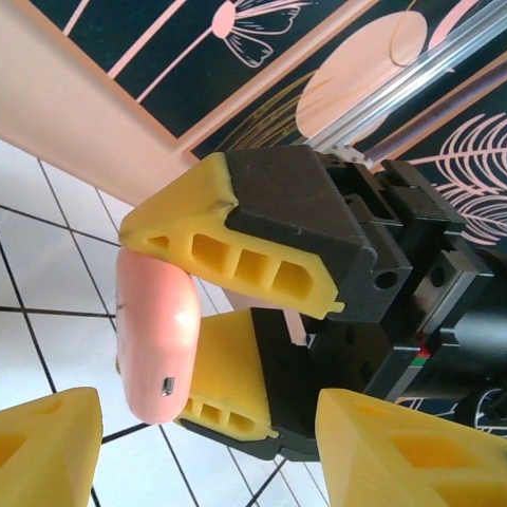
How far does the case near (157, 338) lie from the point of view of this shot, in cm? Around 11.6 cm.
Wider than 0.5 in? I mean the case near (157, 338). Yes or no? Yes.
